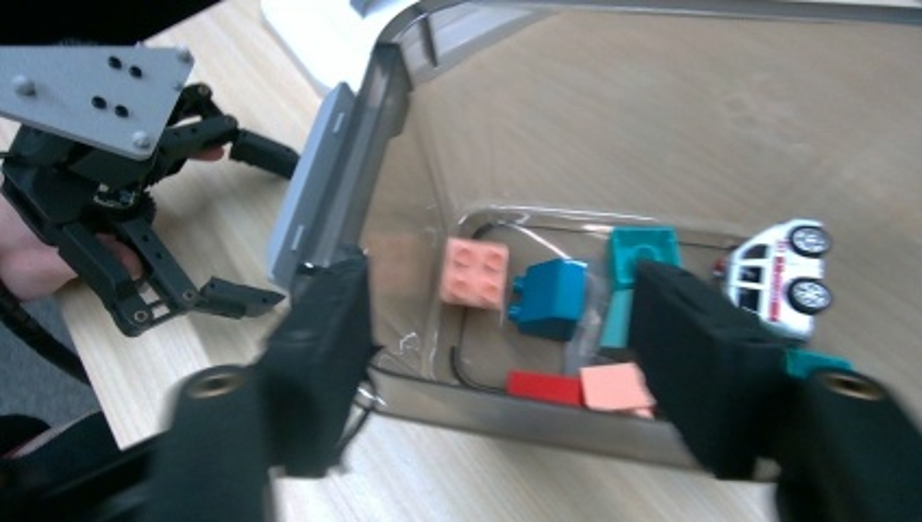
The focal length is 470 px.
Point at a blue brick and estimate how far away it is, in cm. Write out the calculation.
Location: (553, 296)
Edge pixels: (541, 335), (556, 260)
Apparent size = √((556 - 541)² + (335 - 260)²) = 76 px
Physical size ≈ 3.8 cm
Distance = focal length · physical size / apparent size = 470 · 3.8 / 76 = 23.5 cm
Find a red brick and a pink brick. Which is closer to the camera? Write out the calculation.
Red brick: pixel (544, 386), depth ≈ 20.6 cm
Pink brick: pixel (475, 270), depth ≈ 24.8 cm
Compare the depths: 20.6 < 24.8
Answer: red brick
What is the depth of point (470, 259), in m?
0.249
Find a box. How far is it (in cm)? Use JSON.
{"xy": [653, 131], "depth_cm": 23.5}
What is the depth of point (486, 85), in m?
0.218
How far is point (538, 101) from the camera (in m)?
0.228
